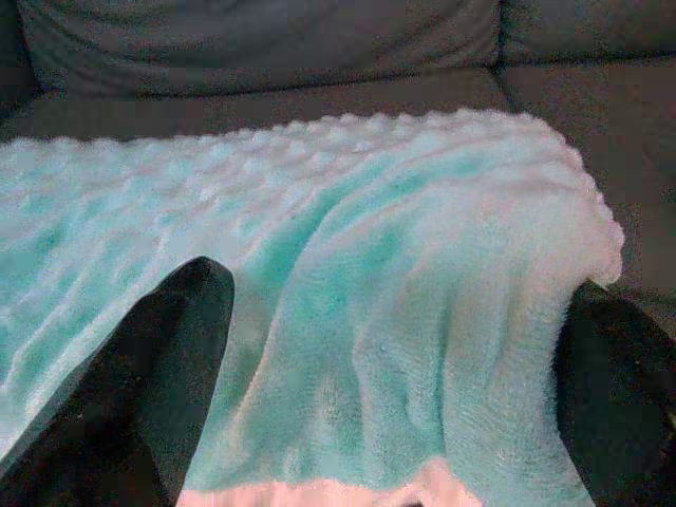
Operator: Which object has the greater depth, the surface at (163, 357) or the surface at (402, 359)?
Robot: It's the surface at (402, 359).
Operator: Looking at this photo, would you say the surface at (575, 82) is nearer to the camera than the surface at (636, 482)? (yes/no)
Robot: no
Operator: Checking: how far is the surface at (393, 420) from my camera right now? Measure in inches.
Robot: I'd estimate 3.8 inches.
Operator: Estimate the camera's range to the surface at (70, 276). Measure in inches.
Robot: Its depth is about 5.0 inches.
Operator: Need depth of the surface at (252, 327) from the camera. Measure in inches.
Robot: Approximately 4.5 inches.
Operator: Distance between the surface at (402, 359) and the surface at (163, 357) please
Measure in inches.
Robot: I get 2.0 inches.
